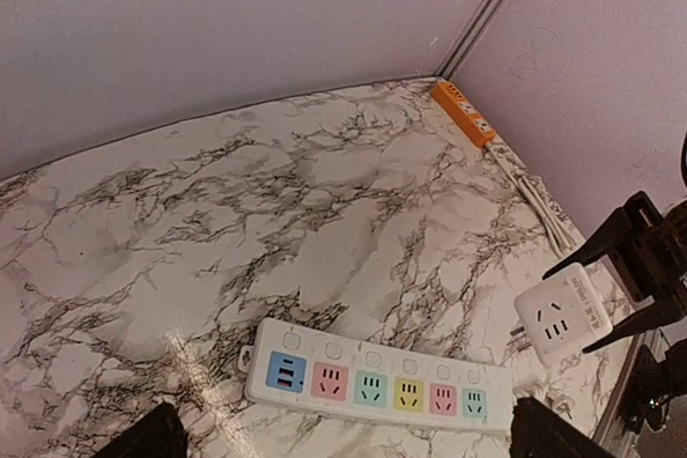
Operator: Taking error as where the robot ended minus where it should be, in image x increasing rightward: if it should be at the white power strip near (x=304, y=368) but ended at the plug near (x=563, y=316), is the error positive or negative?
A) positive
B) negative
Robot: A
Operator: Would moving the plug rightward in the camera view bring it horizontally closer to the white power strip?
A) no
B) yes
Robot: A
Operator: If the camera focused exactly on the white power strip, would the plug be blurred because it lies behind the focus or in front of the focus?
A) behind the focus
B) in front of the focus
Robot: B
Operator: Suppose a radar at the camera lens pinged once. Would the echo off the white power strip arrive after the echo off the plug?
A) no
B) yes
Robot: B
